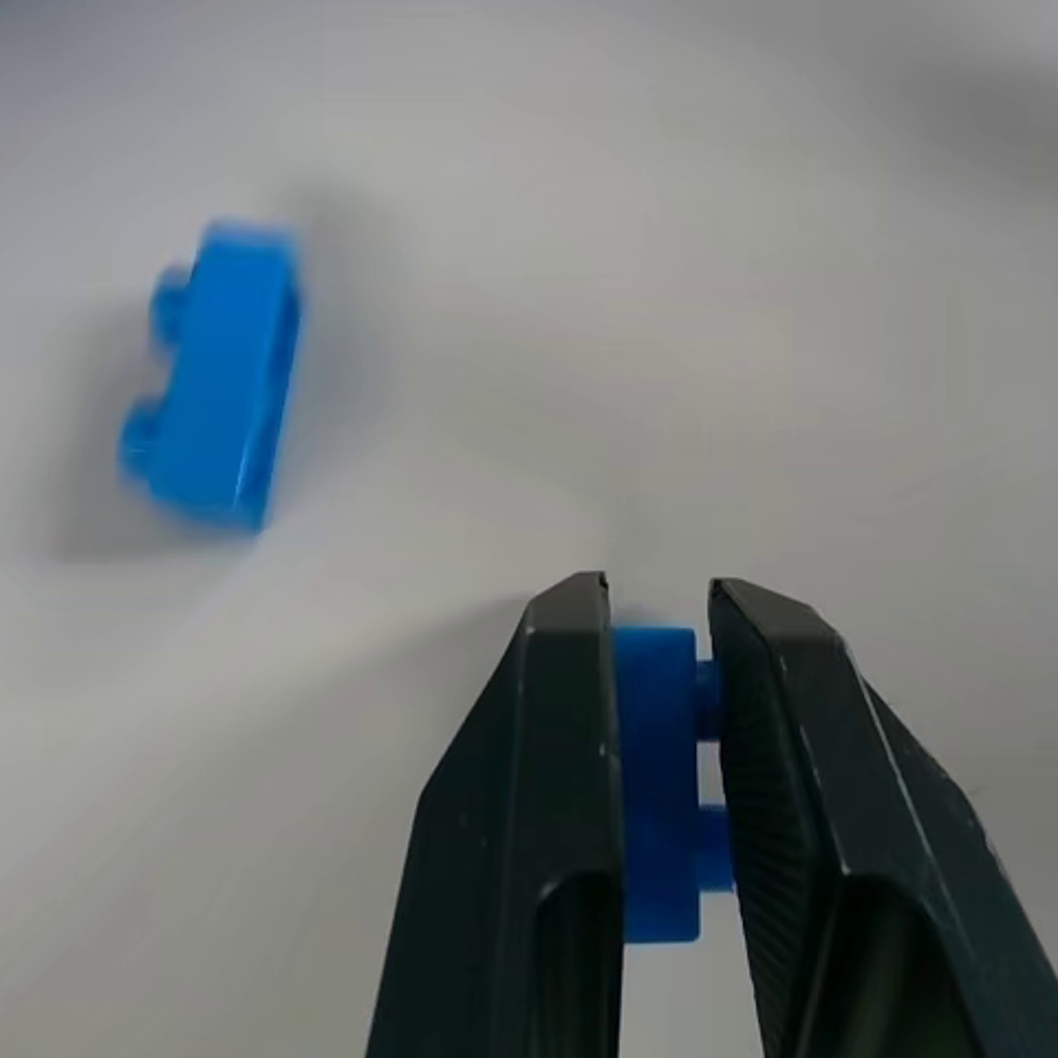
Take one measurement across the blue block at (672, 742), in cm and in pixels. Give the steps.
Actual size ≈ 3.2 cm
Opposite edges: (668, 627), (681, 942)
Apparent size = √((681 − 668)² + (942 − 627)²) = 315 px
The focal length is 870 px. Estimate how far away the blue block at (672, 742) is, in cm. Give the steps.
Depth = focal length × actual size / apparent size = 870 × 3.2 / 315 = 8.8 cm
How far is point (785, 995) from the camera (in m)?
0.066
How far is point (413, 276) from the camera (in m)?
0.118
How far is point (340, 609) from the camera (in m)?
0.107
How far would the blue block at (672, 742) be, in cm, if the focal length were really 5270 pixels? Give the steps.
Depth = focal length × actual size / apparent size = 5270 × 3.2 / 315 = 53.5 cm
